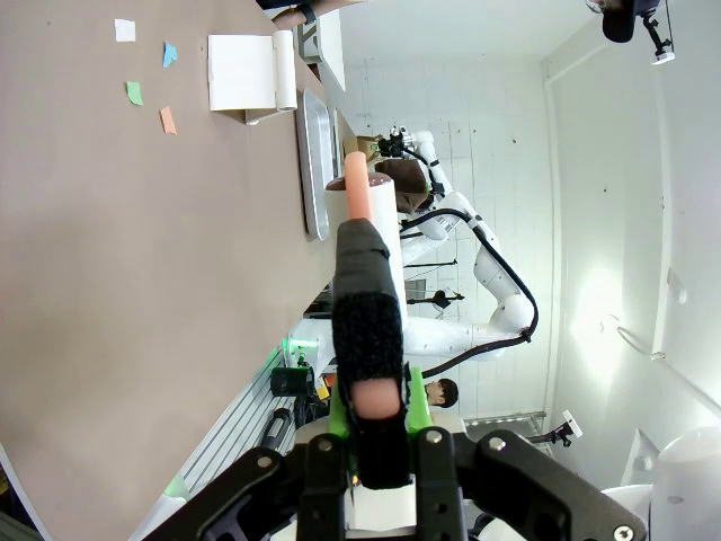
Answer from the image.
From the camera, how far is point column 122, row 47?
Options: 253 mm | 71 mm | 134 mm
253 mm

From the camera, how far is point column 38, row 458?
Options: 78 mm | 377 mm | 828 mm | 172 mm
172 mm

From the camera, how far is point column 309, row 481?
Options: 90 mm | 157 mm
90 mm

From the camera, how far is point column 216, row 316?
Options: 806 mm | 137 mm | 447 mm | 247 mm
447 mm

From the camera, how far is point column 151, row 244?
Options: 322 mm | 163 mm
322 mm

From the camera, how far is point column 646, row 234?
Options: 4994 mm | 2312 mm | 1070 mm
2312 mm

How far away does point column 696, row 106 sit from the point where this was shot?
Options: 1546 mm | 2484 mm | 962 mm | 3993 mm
1546 mm

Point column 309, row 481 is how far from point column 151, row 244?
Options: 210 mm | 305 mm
305 mm

